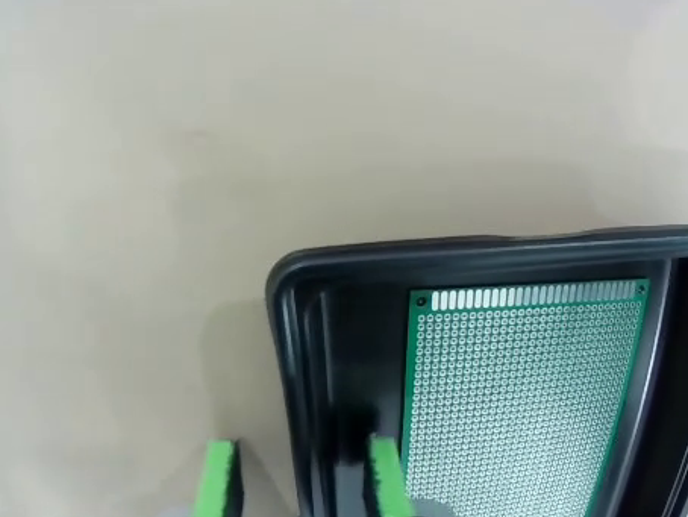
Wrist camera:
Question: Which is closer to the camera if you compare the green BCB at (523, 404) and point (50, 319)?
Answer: That would be point (50, 319).

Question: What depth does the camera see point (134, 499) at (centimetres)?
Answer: Point (134, 499) sits about 16 centimetres away.

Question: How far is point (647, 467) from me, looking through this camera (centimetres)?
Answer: Close to 17 centimetres.

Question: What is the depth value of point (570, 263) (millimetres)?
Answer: Maybe 118 millimetres.

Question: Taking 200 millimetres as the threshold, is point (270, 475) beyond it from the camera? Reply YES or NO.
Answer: NO

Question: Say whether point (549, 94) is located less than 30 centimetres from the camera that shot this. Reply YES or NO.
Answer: YES

